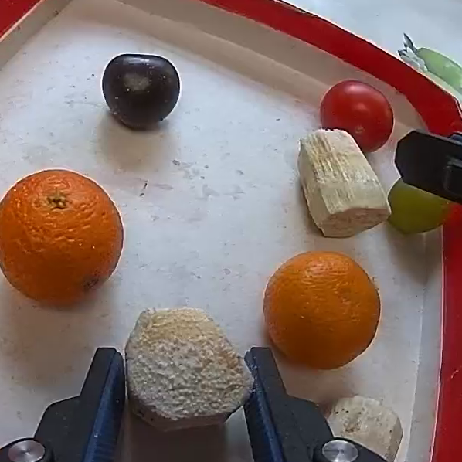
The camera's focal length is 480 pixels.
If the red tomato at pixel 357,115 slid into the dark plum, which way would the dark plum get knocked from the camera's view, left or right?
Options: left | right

left

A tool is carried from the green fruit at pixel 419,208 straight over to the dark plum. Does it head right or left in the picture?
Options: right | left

left

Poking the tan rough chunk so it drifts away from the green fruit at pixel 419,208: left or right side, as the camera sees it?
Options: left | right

right

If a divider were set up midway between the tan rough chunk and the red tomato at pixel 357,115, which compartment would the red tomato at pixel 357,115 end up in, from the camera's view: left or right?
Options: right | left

right

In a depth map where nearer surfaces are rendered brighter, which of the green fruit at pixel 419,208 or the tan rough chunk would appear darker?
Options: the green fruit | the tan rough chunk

the green fruit

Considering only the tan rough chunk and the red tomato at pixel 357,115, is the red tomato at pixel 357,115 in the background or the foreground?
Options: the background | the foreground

the background

